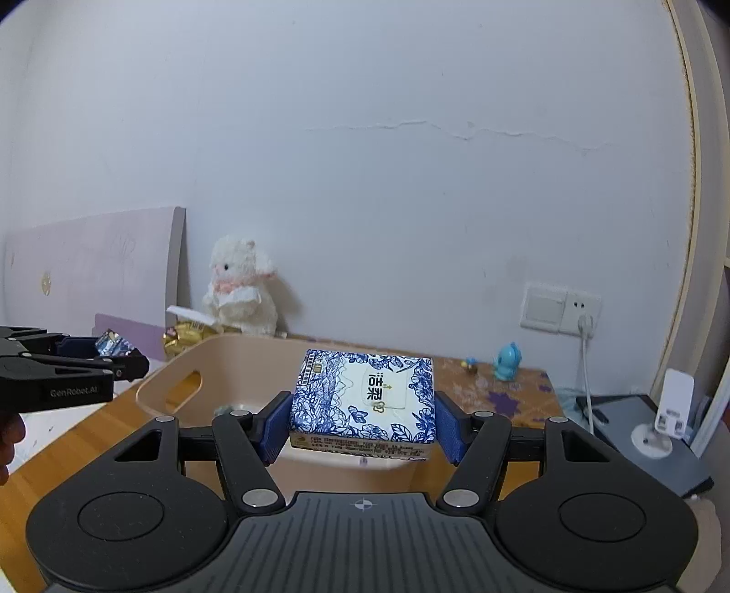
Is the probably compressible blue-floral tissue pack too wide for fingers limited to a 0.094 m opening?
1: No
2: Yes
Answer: 1
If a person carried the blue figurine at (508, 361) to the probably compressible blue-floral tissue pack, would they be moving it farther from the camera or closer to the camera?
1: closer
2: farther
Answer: 1
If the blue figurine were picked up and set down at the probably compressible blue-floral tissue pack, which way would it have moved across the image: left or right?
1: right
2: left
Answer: 2
